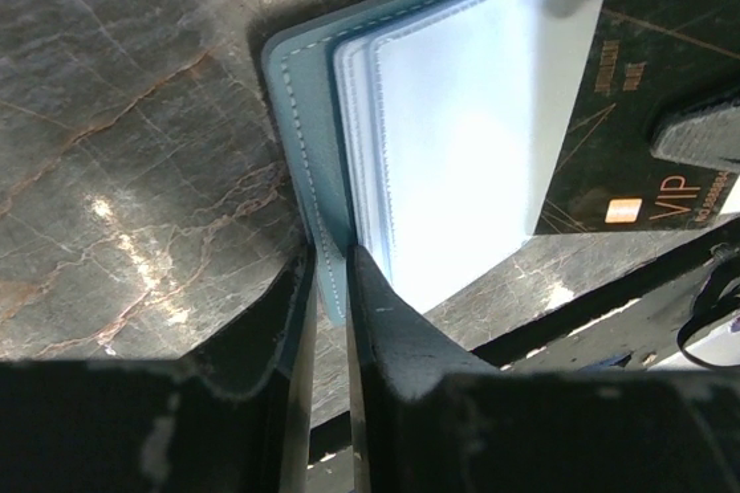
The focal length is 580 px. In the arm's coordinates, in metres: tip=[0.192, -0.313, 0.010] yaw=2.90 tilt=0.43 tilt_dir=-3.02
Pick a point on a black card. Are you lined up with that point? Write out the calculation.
Black card: at (690, 33)
Going straight down, the gripper lands at: (324, 247)
Offset right in the picture ≈ 0.076 m
Offset up in the picture ≈ 0.057 m
Picture right, in the arm's axes = (cos(yaw), sin(yaw)) = (cos(2.90), sin(2.90)) = (-0.971, 0.239)
Picture up, in the arm's axes = (-sin(yaw), cos(yaw)) = (-0.239, -0.971)
Move = offset right × picture right + offset up × picture up = 0.076 × (-0.971, 0.239) + 0.057 × (-0.239, -0.971) = (-0.087, -0.037) m
Goal = tip + move = (0.192, -0.313) + (-0.087, -0.037) = (0.105, -0.350) m
Length of the move = √((-0.087)² + (-0.037)²) = 0.095 m
Lined up (within 0.02 m)? 0.095 ≥ 0.02, so no
